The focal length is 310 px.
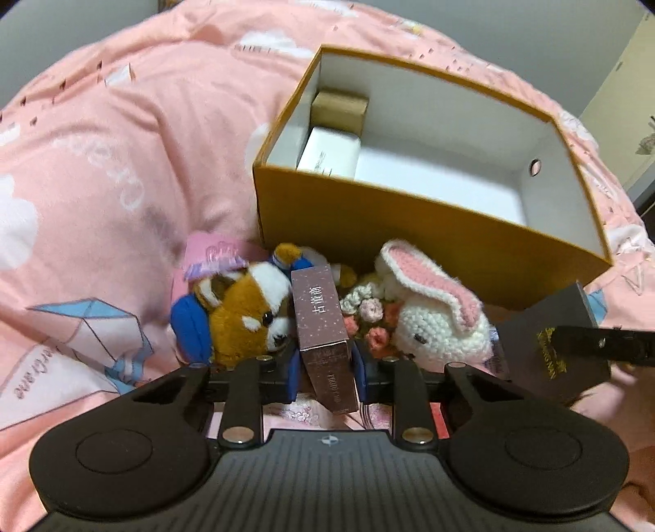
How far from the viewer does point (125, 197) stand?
151 millimetres

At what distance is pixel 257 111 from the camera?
10.39 inches

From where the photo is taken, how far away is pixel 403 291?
0.189 m

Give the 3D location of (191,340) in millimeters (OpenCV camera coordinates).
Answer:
(-75, 37, 152)

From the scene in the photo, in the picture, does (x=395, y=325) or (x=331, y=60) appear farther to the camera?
(x=331, y=60)

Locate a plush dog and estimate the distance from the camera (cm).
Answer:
(241, 315), 15.9 cm

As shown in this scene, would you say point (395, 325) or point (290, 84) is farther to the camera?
point (290, 84)

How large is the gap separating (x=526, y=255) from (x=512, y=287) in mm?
51

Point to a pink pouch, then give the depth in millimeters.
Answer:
[213,253], 227 millimeters

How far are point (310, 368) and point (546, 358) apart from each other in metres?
0.160

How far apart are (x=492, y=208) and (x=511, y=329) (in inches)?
7.80

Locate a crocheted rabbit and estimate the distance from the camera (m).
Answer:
[434,318], 0.173 m

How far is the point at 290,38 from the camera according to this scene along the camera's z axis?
0.415m

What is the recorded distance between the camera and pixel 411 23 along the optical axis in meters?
0.844

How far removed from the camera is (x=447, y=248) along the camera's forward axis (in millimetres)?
219

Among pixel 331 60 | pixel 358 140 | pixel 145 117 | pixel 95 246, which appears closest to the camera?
pixel 95 246

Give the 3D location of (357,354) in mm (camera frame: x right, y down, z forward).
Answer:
(12, 34, 126)

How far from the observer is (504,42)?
1.246 metres

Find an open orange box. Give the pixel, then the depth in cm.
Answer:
(434,237), 21.0 cm

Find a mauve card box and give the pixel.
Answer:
(321, 323)

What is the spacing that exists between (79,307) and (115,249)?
42 mm

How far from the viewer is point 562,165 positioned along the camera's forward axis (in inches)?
10.08
